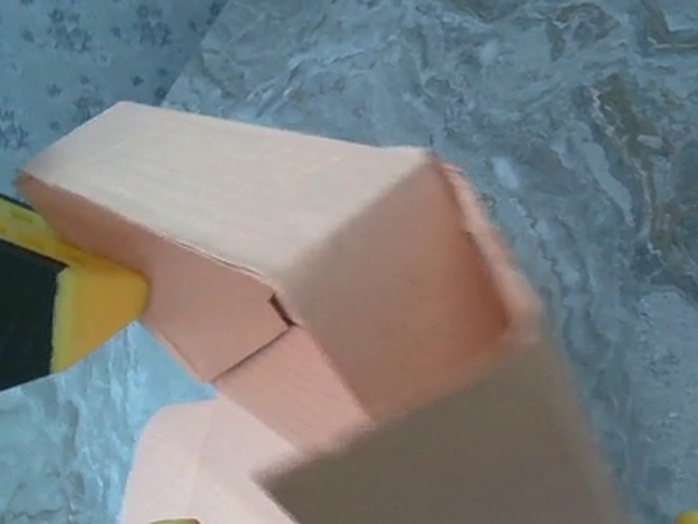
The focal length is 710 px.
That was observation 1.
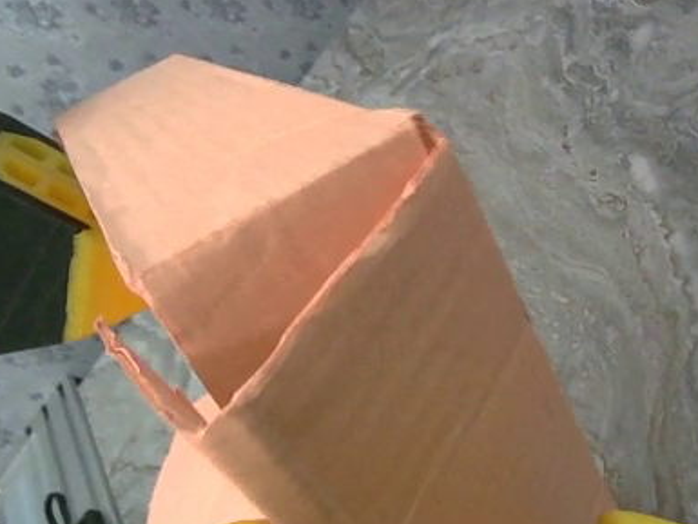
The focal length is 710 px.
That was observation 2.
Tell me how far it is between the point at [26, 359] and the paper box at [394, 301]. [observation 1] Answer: The distance is about 15.1 cm.
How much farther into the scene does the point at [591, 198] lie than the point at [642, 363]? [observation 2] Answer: Just about 7.2 cm.
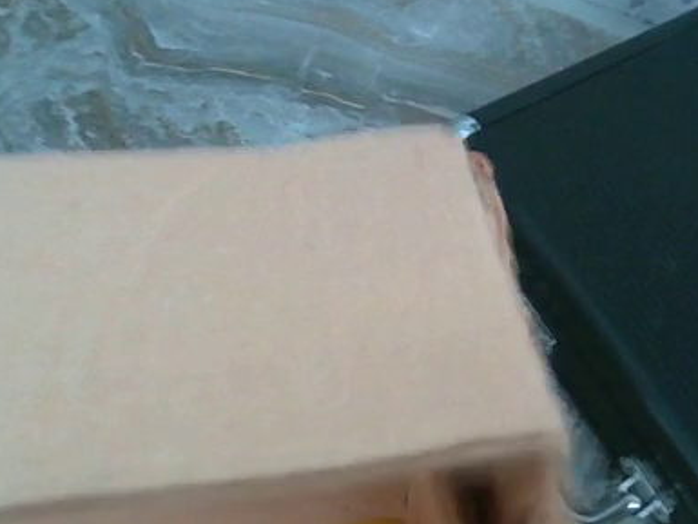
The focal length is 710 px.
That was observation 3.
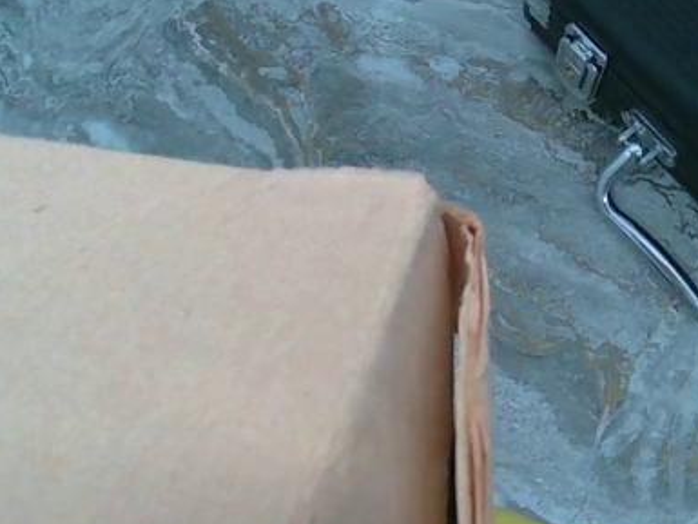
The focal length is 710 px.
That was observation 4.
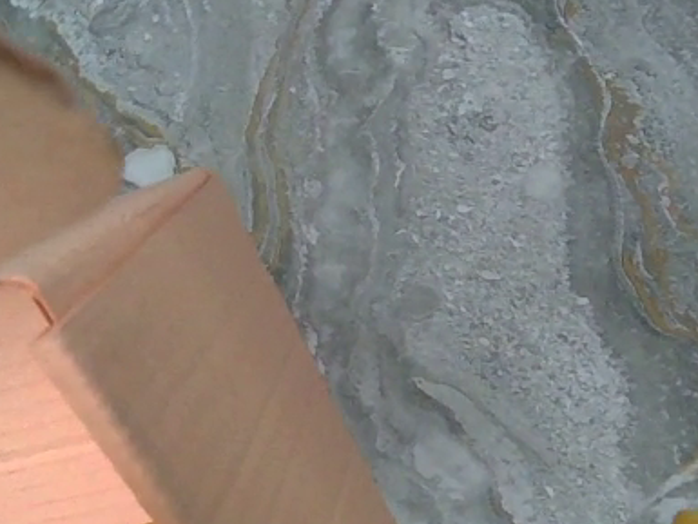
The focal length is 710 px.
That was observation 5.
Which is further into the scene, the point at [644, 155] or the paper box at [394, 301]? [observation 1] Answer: The point at [644, 155] lies farther out.
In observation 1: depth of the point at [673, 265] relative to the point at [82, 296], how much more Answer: 15.2 cm, approximately.
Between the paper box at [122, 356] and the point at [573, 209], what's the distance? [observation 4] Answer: They're about 31.0 cm apart.
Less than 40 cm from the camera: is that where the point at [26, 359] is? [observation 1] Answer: Yes
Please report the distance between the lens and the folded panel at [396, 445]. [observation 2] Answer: Its depth is about 7.8 cm.
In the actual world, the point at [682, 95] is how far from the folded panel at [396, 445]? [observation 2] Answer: Estimated: 40.6 cm.
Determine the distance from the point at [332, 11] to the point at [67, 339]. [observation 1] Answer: Straight line: 51.0 cm.
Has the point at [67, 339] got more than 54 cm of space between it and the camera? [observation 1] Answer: No
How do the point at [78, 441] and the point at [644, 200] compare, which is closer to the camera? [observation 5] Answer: Looks like the point at [78, 441].
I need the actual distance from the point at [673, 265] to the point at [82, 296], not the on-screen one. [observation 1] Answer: Close to 30.4 cm.
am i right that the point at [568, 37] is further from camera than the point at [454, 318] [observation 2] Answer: Yes
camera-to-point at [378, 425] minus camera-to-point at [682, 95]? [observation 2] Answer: Just about -33.5 cm.
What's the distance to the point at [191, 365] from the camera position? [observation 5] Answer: I'd say 8.8 cm.
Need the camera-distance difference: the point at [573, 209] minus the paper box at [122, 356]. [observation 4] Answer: 27.6 cm behind.
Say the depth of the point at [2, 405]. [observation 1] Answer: Roughly 71.4 cm from the viewpoint.
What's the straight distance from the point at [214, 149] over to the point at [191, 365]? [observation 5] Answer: My estimate is 15.9 cm.
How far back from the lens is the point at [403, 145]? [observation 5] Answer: Maybe 22.9 cm.
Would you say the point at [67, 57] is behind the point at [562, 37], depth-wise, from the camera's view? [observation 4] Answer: Yes
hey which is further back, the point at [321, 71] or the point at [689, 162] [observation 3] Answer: The point at [321, 71].
